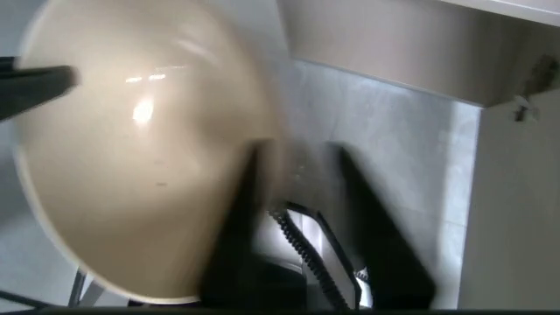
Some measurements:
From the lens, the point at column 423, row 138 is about 65.8 centimetres away.
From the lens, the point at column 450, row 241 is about 66.0 centimetres away.
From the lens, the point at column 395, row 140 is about 67.2 centimetres away.
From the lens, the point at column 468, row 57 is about 52.5 centimetres away.
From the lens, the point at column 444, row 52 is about 53.1 centimetres away.
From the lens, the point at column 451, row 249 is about 66.1 centimetres away.
